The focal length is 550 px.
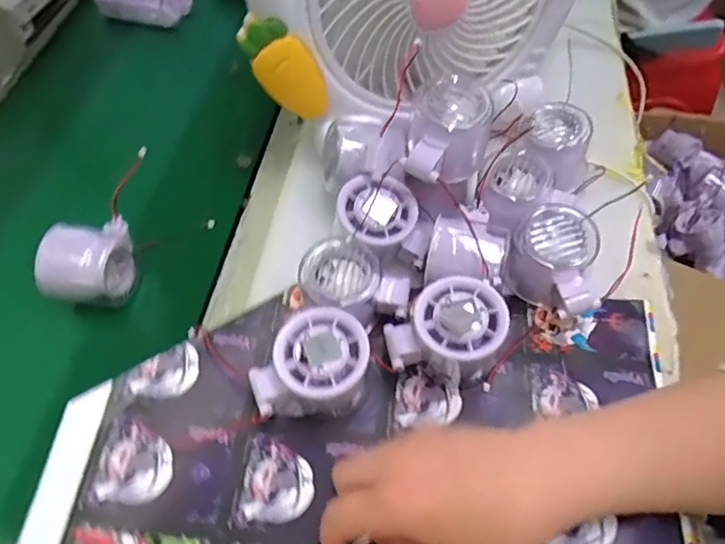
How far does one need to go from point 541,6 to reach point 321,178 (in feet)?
0.72

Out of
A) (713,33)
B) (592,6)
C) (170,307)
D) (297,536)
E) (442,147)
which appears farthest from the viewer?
(713,33)

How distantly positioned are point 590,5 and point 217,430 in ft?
1.76

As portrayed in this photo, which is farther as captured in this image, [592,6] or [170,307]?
[592,6]

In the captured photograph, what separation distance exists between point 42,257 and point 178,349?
0.13 meters

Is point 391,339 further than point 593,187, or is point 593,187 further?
point 593,187

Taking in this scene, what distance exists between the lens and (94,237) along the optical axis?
16.93 inches

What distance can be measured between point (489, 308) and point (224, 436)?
0.20 metres

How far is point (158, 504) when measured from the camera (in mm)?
345

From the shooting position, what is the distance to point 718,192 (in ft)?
2.65

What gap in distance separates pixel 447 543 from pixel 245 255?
0.28 m

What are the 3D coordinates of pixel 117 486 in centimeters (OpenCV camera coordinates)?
(-15.4, 13.4, 34.6)

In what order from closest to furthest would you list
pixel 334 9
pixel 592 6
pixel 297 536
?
pixel 297 536
pixel 334 9
pixel 592 6

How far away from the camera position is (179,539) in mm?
338

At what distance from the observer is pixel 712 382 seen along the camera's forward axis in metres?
0.34

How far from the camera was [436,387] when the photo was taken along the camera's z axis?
384 millimetres

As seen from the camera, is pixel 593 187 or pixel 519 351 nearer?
pixel 519 351

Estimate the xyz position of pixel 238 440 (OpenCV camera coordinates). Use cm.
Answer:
(-8.3, 11.2, 36.8)

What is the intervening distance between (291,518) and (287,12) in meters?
0.34

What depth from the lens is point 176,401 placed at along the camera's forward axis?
1.227ft

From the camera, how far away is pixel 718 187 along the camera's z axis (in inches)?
31.73

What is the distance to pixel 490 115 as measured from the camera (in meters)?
0.39

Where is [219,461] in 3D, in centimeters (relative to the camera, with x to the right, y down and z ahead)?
(-9.3, 12.4, 36.2)
